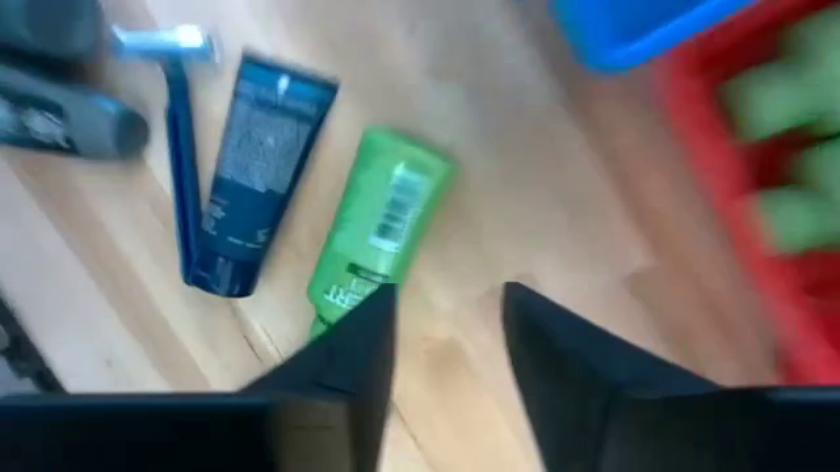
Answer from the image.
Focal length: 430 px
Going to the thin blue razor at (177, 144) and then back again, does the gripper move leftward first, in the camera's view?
yes
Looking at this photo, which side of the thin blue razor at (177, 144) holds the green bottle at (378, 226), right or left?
right
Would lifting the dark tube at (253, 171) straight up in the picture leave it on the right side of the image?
no
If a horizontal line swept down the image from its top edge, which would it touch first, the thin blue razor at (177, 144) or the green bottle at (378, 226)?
the thin blue razor
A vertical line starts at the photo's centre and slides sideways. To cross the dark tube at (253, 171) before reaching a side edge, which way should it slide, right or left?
left
